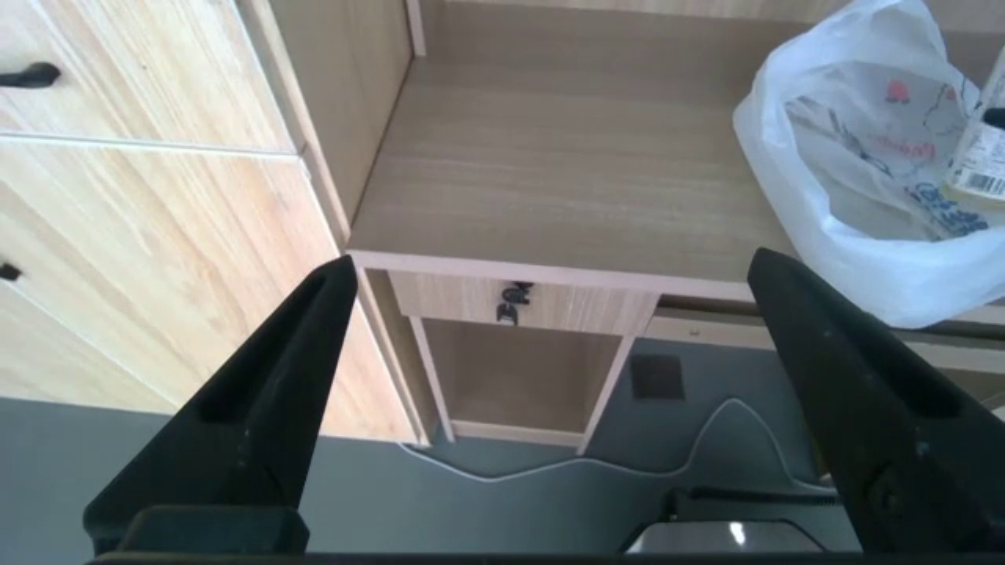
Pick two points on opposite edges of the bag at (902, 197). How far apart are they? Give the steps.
Physical span ≈ 30.2 cm
Opposite edges: (810, 31), (965, 311)
Span in the image = √((965 - 810)² + (311 - 31)²) = 320 px
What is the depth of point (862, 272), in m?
0.42
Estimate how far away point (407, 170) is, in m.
0.56
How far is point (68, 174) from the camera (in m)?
0.46
